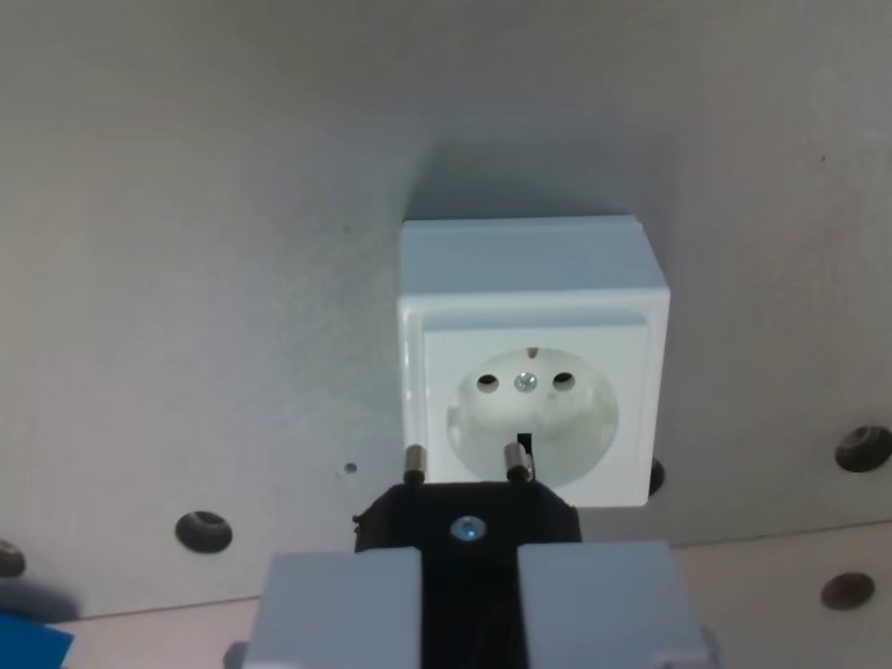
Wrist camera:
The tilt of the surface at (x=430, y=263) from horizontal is 88 deg.
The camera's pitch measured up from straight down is 28 deg.
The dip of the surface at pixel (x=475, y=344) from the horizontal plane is 5 deg.
